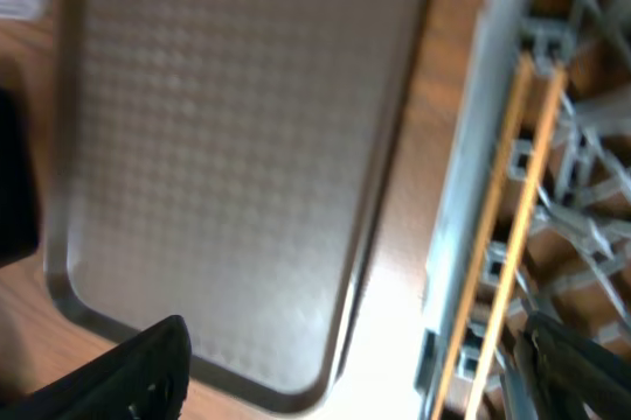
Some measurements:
Whether the chopsticks @ 522,215 is to the gripper's right. Reply YES or NO.
YES

With 90 mm more along my pointing direction, would I still be short of the chopsticks @ 522,215? Reply YES or NO.
YES

